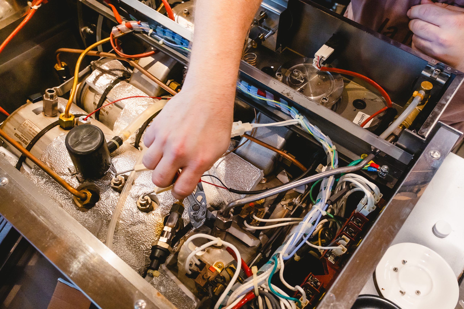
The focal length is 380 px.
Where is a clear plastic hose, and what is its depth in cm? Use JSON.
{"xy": [121, 202], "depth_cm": 46.3}
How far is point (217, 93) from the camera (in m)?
0.360
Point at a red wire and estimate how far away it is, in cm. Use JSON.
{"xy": [124, 98], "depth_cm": 54.3}
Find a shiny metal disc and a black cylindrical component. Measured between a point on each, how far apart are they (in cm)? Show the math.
Shiny metal disc: at (311, 81), depth ≈ 54.2 cm
Black cylindrical component: at (88, 150), depth ≈ 42.6 cm
Difference in the image plane ≈ 29.4 cm
Depth difference = 54.2 - 42.6 = 11.6 cm
Straight-line distance = √(difference in the image plane² + depth difference²) = √(29.4² + 11.6²) = 31.6 cm
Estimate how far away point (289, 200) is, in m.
0.493
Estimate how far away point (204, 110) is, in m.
0.353
